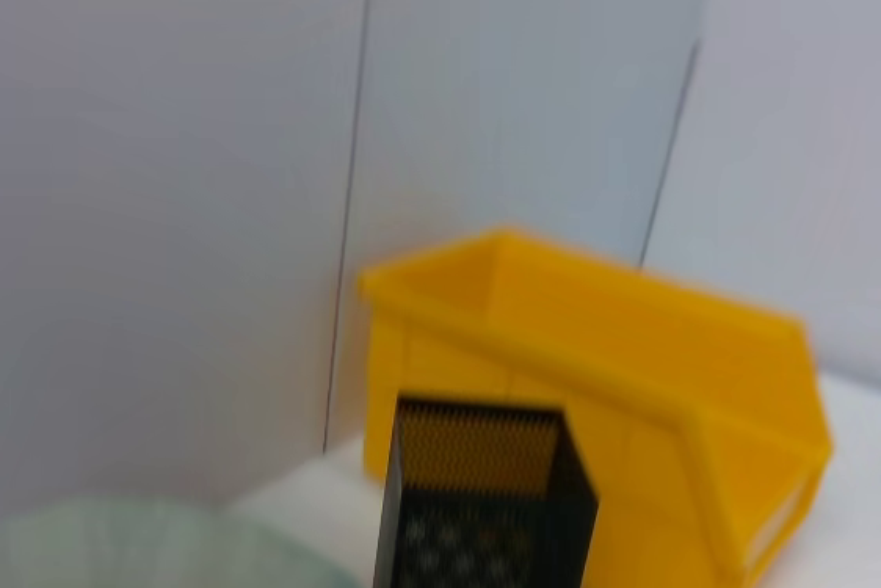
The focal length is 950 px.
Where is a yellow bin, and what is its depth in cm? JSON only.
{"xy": [709, 457], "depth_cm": 39.5}
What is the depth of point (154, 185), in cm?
39.5
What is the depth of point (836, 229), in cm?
73.5
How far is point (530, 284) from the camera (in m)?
0.569
